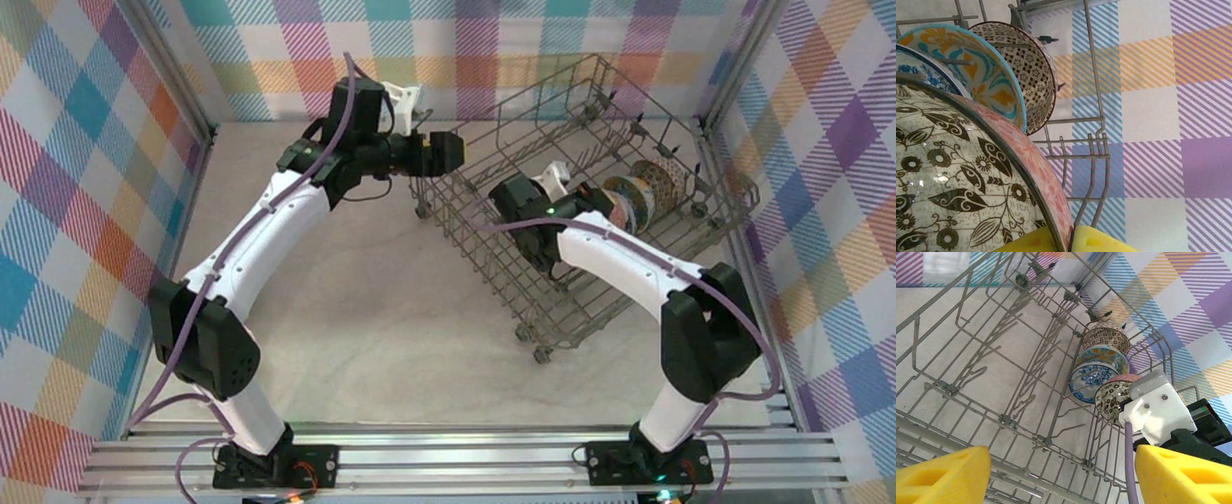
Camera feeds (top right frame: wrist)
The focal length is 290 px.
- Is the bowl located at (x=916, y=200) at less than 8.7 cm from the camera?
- no
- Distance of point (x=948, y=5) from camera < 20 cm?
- no
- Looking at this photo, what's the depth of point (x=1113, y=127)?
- 48.5 cm
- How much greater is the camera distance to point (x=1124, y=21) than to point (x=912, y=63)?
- 35.1 cm
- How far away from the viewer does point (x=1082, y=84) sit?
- 52.4 cm
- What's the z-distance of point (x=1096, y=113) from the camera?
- 50.2 cm
